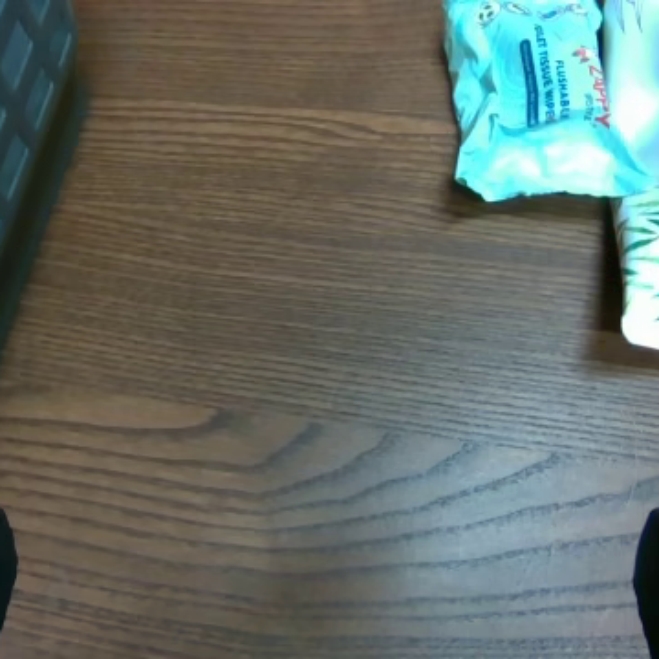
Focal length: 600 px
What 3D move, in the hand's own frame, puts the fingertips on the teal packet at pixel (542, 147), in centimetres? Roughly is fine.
right: 9 / up: 3 / forward: 18
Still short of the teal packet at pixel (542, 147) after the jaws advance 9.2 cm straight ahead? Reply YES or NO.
YES
